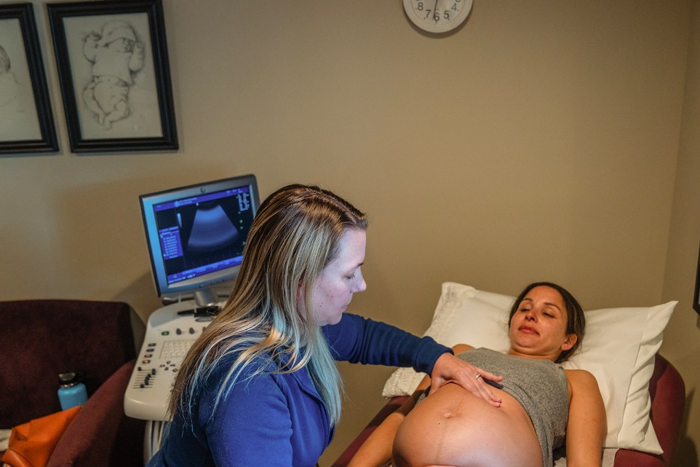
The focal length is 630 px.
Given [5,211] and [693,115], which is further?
[5,211]

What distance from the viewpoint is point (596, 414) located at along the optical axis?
1.60 meters

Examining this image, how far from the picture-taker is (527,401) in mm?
1528

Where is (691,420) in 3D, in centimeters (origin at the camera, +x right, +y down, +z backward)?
(106, 58, -192)

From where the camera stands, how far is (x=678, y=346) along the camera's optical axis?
79.6 inches

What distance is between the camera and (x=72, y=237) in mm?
2466

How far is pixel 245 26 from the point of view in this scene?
7.25ft

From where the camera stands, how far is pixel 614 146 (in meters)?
2.11

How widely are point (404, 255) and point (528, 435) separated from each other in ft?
3.24

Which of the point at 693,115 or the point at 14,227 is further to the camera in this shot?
the point at 14,227

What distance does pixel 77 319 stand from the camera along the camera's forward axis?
228cm

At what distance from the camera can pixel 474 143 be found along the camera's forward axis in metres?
2.19

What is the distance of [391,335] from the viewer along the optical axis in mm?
1629

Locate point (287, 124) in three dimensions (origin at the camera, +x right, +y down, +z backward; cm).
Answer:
(-23, -39, -228)

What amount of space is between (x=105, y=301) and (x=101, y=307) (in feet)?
0.16

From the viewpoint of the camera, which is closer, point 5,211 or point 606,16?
point 606,16

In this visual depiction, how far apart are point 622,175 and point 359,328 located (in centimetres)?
113

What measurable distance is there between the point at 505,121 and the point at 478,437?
1.17m

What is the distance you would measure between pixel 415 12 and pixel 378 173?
56 cm

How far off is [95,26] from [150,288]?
991mm

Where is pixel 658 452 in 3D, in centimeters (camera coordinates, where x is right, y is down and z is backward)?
(78, 55, -157)
